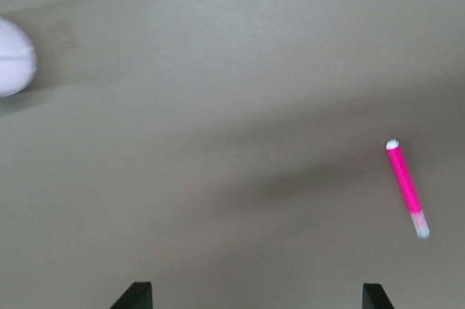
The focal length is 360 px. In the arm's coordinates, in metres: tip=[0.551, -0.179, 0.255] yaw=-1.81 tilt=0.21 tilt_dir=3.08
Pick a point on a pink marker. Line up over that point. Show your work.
Pink marker: pixel (393, 148)
Where the gripper would land: (263, 146)
Offset right in the picture ≈ 0.153 m
Offset up in the picture ≈ -0.008 m
Picture right, in the arm's axes = (cos(yaw), sin(yaw)) = (cos(-1.81), sin(-1.81)) = (-0.237, -0.972)
Picture up, in the arm's axes = (-sin(yaw), cos(yaw)) = (0.972, -0.237)
Move = offset right × picture right + offset up × picture up = 0.153 × (-0.237, -0.972) + (-0.008) × (0.972, -0.237) = (-0.044, -0.147) m
New position = tip + move = (0.551, -0.179) + (-0.044, -0.147) = (0.507, -0.326) m
Length of the move = √((-0.044)² + (-0.147)²) = 0.153 m
Lined up before the move (within 0.02 m)? 0.153 ≥ 0.02, so no
